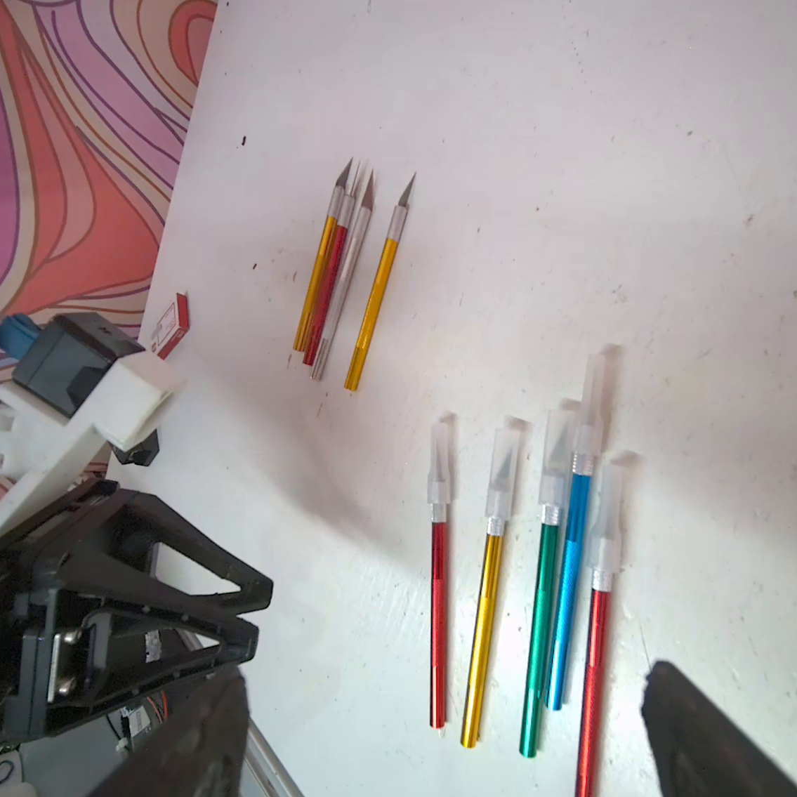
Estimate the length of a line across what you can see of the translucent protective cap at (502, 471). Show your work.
Physical size ≈ 4.0 cm
Endpoints: (497, 517), (508, 428)
Size in pixels = √((508 − 497)² + (517 − 428)²) = 90 px
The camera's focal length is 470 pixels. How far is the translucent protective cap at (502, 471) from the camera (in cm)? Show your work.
Depth = focal length × physical size ÷ size in pixels = 470 × 4.0 ÷ 90 = 20.9 cm
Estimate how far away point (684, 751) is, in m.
0.084
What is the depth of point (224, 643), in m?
0.212
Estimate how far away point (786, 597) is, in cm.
16.1
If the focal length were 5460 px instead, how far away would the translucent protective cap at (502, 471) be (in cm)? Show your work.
Depth = focal length × physical size ÷ size in pixels = 5460 × 4.0 ÷ 90 = 242.7 cm
